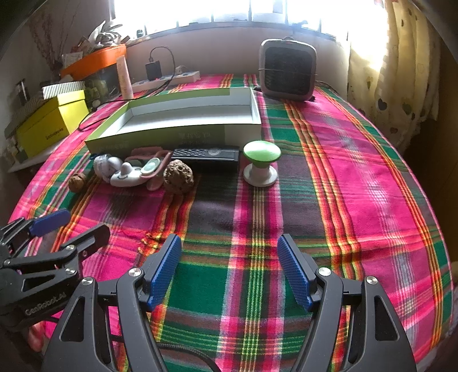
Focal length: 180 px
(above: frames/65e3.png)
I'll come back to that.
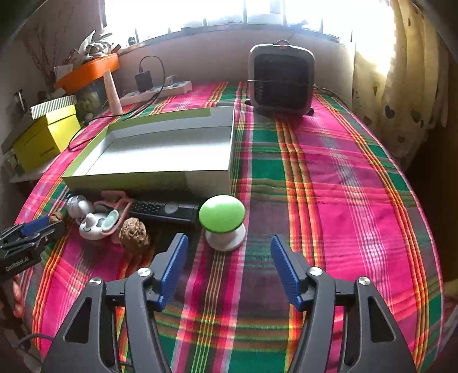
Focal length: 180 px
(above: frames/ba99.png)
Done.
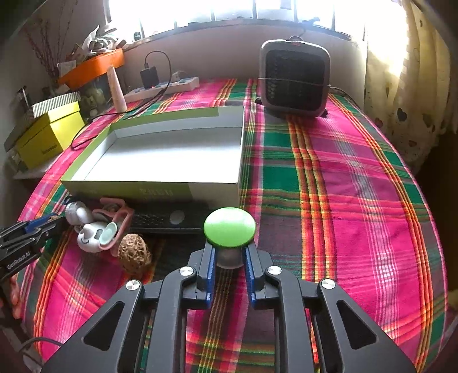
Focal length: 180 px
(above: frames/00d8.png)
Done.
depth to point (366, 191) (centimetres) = 15.3
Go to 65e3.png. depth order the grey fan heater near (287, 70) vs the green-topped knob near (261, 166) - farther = grey fan heater
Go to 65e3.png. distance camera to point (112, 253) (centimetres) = 11.9
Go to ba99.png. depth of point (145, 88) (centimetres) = 45.1
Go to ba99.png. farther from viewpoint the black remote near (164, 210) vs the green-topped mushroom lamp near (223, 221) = black remote
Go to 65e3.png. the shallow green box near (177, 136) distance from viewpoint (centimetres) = 18.2
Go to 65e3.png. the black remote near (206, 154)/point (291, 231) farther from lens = black remote near (206, 154)
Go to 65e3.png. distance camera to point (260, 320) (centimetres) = 8.7
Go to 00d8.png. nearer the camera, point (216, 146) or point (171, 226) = point (171, 226)
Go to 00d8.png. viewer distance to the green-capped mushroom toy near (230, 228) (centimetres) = 11.0
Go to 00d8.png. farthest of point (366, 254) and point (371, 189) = point (371, 189)
